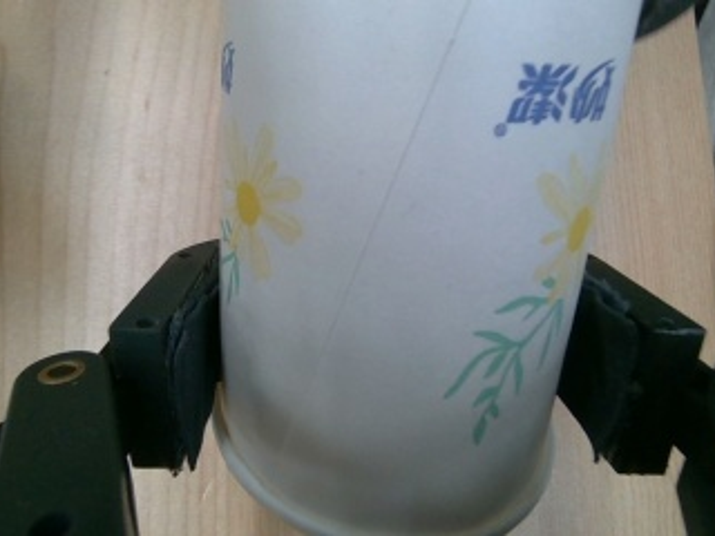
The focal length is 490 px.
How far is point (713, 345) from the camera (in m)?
0.16
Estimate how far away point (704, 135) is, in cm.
17.7
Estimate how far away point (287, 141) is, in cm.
6.1
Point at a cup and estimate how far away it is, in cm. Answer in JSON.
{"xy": [392, 278], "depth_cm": 6.2}
